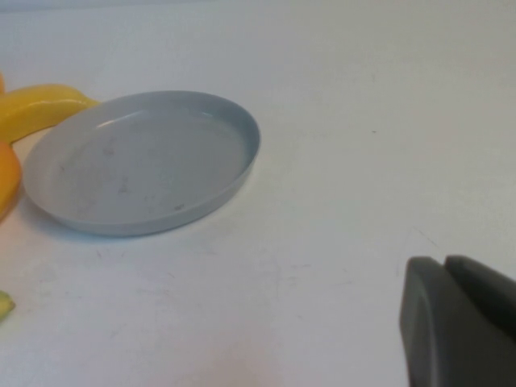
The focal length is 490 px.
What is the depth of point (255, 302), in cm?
29.9
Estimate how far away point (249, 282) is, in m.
0.31
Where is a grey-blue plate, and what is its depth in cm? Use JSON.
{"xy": [146, 161], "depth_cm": 42.2}
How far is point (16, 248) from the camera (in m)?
0.35
